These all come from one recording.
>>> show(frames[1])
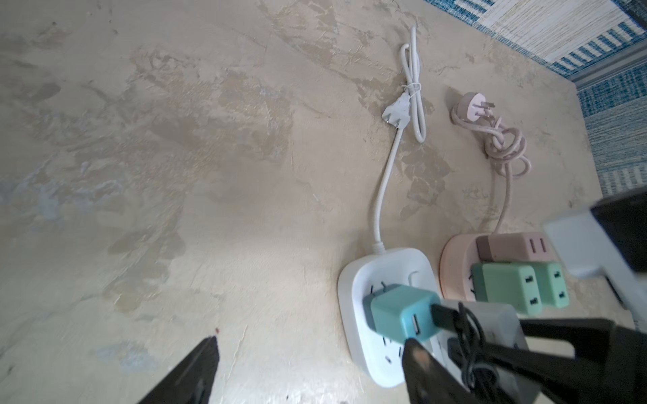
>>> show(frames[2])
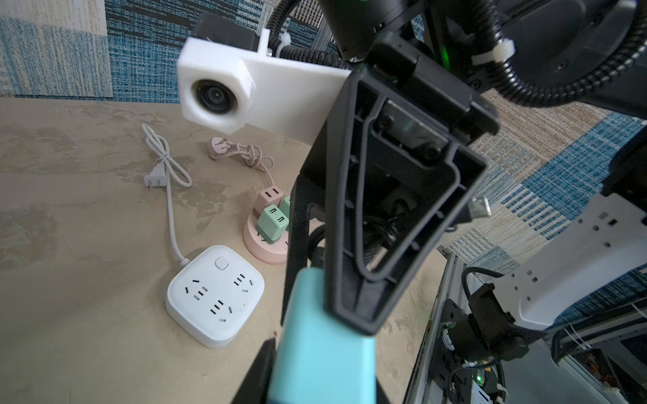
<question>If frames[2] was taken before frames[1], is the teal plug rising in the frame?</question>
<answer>no</answer>
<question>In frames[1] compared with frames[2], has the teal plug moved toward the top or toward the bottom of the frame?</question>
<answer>toward the bottom</answer>
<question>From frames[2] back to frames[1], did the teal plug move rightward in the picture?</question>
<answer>yes</answer>
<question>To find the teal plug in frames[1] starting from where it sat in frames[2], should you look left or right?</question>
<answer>right</answer>
